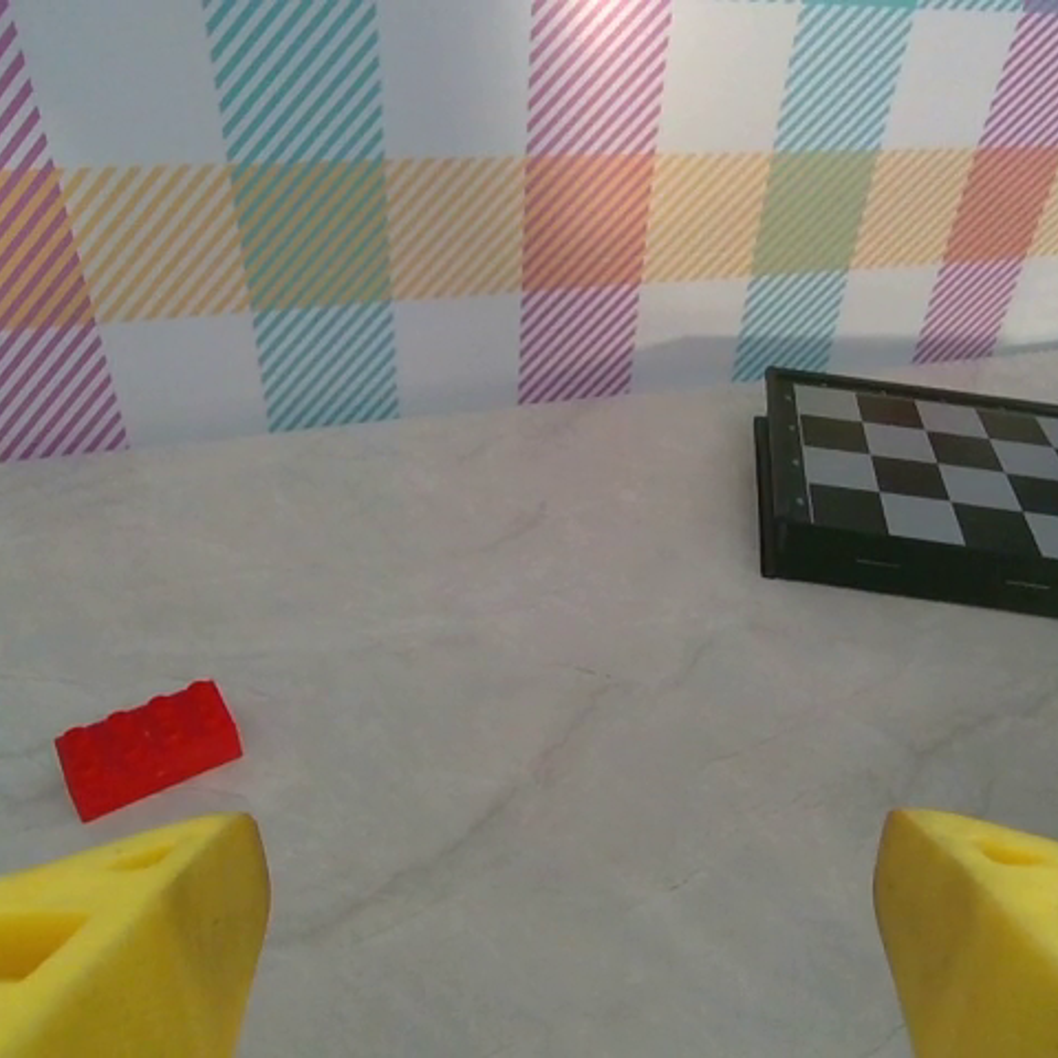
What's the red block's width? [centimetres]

3 cm

